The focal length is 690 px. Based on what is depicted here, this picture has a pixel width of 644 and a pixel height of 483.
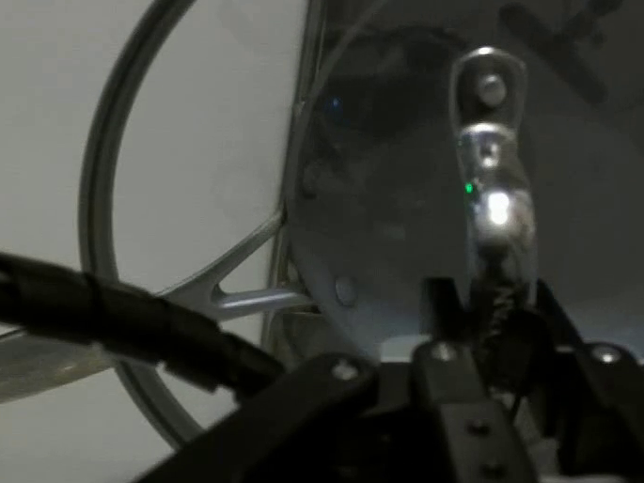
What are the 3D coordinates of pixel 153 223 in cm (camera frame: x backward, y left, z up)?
(-37.0, 8.8, 0.9)

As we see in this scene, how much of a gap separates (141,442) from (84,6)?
26.3cm

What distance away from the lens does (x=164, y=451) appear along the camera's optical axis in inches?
17.51

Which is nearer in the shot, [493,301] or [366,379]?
[366,379]

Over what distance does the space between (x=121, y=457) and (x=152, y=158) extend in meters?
0.208

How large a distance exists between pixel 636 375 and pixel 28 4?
306 millimetres

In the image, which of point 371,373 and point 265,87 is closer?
point 371,373

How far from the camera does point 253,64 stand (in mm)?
332

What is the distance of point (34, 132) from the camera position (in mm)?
349

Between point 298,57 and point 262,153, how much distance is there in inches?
2.02

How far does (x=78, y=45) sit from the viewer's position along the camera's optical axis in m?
0.330

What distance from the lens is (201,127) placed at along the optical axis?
34.6cm

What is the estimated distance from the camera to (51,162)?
0.356 m

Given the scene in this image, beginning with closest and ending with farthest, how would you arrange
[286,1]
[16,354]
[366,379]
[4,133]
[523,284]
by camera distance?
1. [366,379]
2. [523,284]
3. [16,354]
4. [286,1]
5. [4,133]

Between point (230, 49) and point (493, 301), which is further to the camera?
point (230, 49)

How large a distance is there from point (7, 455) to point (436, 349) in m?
0.405

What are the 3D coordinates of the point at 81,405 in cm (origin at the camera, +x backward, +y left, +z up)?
(-42.8, 14.7, -10.1)

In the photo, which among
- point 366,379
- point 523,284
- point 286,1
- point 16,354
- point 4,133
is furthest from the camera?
point 4,133

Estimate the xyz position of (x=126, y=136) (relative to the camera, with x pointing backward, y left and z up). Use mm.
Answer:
(-349, 96, 52)

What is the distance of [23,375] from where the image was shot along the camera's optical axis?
264 mm

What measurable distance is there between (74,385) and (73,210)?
118mm

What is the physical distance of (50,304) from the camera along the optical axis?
125mm

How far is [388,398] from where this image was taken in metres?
0.122
